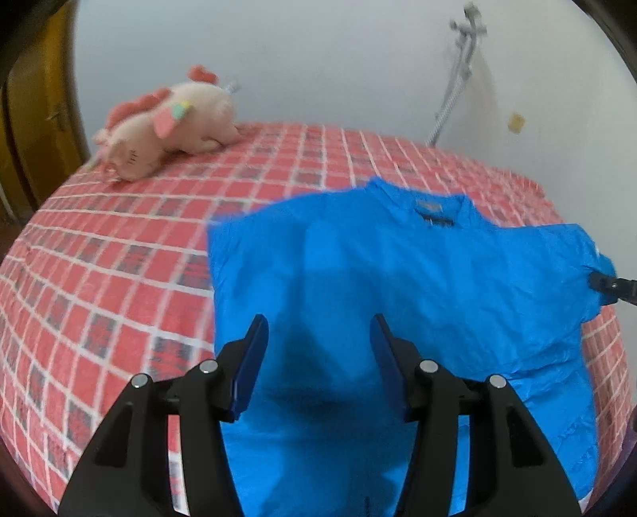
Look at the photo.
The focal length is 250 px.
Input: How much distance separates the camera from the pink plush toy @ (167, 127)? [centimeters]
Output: Maybe 30.4 cm.
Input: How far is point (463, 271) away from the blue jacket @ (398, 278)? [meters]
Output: I'd say 0.092 m.
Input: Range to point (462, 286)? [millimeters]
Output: It's roughly 232 mm from the lens.
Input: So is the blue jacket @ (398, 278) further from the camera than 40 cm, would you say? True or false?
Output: False
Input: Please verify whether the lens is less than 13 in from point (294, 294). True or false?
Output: True
